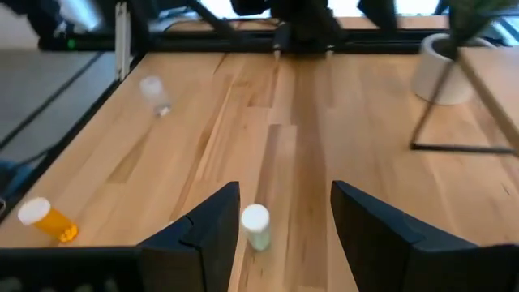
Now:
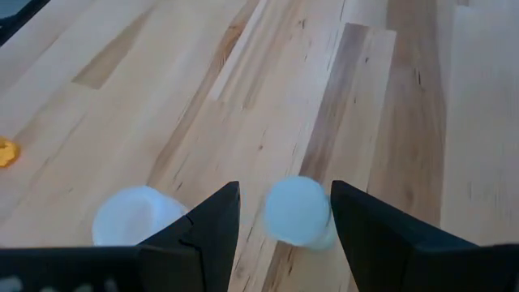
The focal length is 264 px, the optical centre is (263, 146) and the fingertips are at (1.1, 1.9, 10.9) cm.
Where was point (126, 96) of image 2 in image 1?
[144, 185]
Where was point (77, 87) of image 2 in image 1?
[110, 185]
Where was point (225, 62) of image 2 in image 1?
[202, 156]
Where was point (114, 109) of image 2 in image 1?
[138, 194]
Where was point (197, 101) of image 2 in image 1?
[189, 182]
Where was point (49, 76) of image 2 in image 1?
[89, 181]
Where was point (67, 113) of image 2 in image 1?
[107, 202]
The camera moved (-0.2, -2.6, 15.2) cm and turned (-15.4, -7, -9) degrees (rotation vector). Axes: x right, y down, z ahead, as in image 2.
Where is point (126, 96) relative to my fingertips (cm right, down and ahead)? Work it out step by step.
In image 1: (144, 185)
Lens distortion: small
With the camera's turn undone = (144, 185) rotated by (15.4, 7, 9) degrees = (182, 98)
Shift in x = 182 − 126 = 56 px
Pixels from centre = 182 − 263 = -81 px
Depth = (focal length × move right − pixels from centre × move ahead) / shift = (264 × (-0.2) − (-81) × 15.2) / 56 = (-52.8 − (-1231.2)) / 56 = 1178.4 / 56 = 21.0 cm
Right of the camera = (x − centre x) × depth / focal length = (126 − 263) × 21.0 / 264 = -10.9 cm
Down from the camera = (y − centre y) × depth / focal length = (96 − 146) × 21.0 / 264 = -4.0 cm
From the fingertips = (right, down, depth) − fingertips = (-10.9, -4.0, 21.0) − (1.1, 1.9, 10.9) = (-12.0, -5.9, 10.1) cm
Would the fingertips close on that exact spot? no
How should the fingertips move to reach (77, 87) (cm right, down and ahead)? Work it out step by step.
In image 1: (110, 185)
Lens distortion: small
With the camera's turn undone = (110, 185) rotated by (15.4, 7, 9) degrees = (151, 93)
Shift in x = 151 − 77 = 74 px
Pixels from centre = 151 − 263 = -112 px
Depth = (focal length × move right − pixels from centre × move ahead) / shift = (264 × (-0.2) − (-112) × 15.2) / 74 = (-52.8 − (-1702.4)) / 74 = 1649.6 / 74 = 22.3 cm
Right of the camera ≈ -15.9 cm
Down from the camera ≈ -5.1 cm
From the fingertips = (right, down, depth) − fingertips = (-15.9, -5.1, 22.3) − (1.1, 1.9, 10.9) = (-17.0, -7.0, 11.4) cm
Would the fingertips close on that exact spot? no
